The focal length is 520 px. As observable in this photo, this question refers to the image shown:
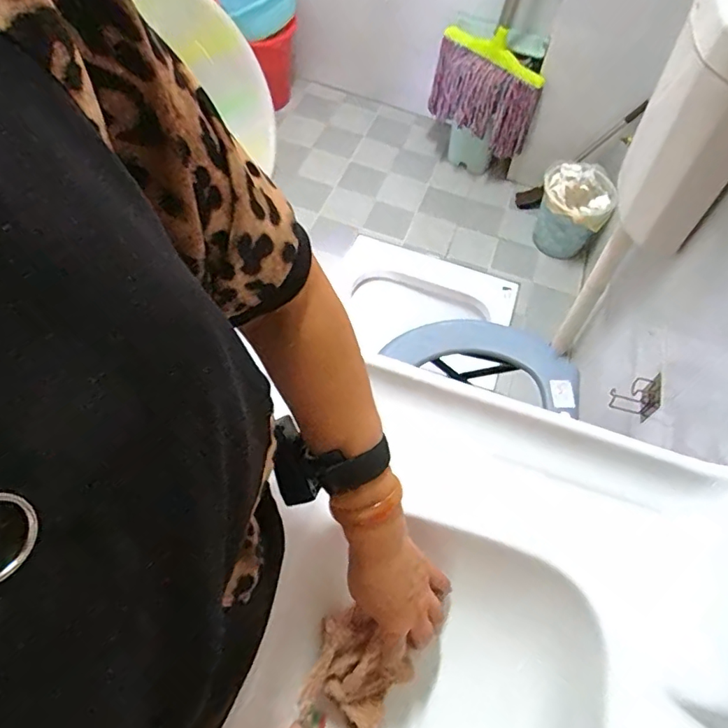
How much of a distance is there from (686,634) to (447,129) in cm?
190.6

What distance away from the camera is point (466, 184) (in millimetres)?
1976

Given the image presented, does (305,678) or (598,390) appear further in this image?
(598,390)

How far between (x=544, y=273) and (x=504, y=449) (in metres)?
1.396

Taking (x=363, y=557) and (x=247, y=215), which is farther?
(x=363, y=557)

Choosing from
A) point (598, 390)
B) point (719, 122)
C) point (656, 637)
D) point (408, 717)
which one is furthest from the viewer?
point (598, 390)

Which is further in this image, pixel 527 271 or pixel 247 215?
pixel 527 271

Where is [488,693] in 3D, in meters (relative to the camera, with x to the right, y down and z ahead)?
(0.136, 0.354, 0.564)

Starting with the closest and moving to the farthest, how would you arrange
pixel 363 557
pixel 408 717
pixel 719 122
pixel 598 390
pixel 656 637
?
pixel 363 557
pixel 656 637
pixel 408 717
pixel 719 122
pixel 598 390

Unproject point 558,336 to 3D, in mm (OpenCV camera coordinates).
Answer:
(629, -92, 1619)

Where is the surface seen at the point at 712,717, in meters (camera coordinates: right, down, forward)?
(0.294, 0.297, 0.421)

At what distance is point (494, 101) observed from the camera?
163.1 centimetres

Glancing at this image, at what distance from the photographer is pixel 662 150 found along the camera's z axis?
3.149 ft

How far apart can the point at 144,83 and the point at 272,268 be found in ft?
0.391

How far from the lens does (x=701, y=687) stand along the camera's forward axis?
0.436 meters

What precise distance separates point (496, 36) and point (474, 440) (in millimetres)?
1591

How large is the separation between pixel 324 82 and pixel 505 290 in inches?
52.32

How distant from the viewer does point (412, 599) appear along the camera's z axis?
17.79 inches

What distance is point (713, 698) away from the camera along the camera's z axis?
42.8 cm

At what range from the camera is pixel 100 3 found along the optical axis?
195 millimetres

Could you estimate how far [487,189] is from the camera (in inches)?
76.33

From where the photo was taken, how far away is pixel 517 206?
186.2cm

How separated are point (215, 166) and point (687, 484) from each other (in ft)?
1.695
